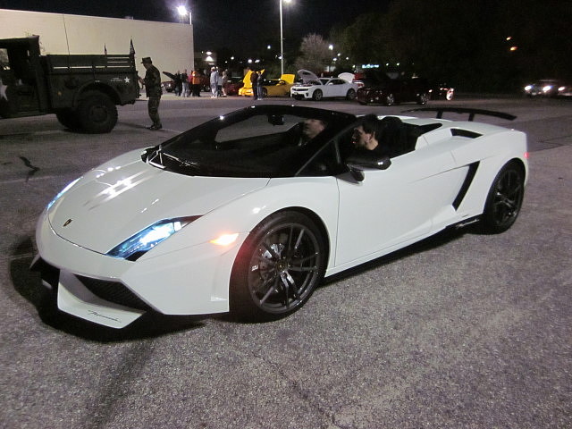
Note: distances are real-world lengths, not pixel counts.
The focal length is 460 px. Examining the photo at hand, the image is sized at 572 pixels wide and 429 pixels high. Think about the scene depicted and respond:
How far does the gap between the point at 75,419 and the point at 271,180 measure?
1515 mm

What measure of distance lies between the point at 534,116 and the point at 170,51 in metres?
37.4

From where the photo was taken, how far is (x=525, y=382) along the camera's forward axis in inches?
87.7

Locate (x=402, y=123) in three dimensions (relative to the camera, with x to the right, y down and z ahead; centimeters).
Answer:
(93, -72, 366)

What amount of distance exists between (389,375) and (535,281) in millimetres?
1728

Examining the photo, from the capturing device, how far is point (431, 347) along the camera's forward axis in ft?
8.23

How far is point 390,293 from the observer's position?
312 cm

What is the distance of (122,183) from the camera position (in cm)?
290

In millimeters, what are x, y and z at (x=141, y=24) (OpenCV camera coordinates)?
(-13705, -18032, 43844)

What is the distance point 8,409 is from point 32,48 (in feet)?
32.0

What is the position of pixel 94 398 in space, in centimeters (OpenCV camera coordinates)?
(-85, 82, 206)

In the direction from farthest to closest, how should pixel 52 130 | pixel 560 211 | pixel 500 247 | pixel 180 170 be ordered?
1. pixel 52 130
2. pixel 560 211
3. pixel 500 247
4. pixel 180 170

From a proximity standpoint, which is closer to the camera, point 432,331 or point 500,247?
point 432,331

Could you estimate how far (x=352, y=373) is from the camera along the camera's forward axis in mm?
2279

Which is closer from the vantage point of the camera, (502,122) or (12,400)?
(12,400)

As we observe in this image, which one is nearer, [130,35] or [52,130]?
[52,130]

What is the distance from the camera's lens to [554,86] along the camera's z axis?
30.7 meters

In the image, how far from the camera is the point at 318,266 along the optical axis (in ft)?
9.29

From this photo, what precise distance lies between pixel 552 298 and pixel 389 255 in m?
1.10

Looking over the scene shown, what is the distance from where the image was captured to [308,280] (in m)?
2.85

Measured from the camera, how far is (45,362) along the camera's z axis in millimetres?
2301

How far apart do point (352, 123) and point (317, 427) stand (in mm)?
1993

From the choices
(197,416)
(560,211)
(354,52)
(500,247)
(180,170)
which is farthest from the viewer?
(354,52)
